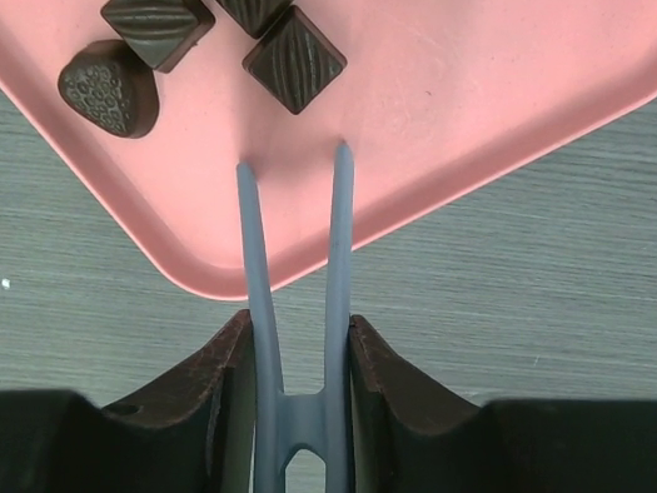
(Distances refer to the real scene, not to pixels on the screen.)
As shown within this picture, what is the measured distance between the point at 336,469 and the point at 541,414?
0.073 meters

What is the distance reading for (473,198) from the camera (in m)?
0.204

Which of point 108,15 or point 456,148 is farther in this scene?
point 456,148

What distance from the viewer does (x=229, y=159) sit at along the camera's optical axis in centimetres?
18.9

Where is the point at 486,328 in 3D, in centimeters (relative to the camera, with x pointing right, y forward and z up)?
(7.6, 23.7, -4.0)

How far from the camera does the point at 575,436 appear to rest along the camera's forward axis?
0.107ft

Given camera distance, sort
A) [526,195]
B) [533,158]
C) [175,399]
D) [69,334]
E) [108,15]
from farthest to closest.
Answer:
[69,334]
[526,195]
[533,158]
[108,15]
[175,399]

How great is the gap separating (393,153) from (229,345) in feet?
0.364

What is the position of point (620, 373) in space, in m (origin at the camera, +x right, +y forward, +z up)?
(0.151, 0.254, -0.066)

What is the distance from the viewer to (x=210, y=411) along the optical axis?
72 mm

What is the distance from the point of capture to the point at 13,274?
0.211 meters

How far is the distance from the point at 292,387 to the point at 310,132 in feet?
0.437

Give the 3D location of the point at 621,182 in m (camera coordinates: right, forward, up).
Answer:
(0.119, 0.203, 0.026)

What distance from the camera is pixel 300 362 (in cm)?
24.2

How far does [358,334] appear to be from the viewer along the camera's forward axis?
4.63 inches

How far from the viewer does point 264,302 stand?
0.133m

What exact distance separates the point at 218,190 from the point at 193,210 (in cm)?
1.4

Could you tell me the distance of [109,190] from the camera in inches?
7.26

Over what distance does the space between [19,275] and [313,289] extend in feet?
0.430

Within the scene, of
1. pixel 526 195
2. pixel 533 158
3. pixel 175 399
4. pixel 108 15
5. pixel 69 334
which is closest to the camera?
pixel 175 399

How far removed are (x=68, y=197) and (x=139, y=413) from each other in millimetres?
156

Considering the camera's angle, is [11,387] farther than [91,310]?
Yes

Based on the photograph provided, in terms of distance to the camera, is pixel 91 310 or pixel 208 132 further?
pixel 91 310
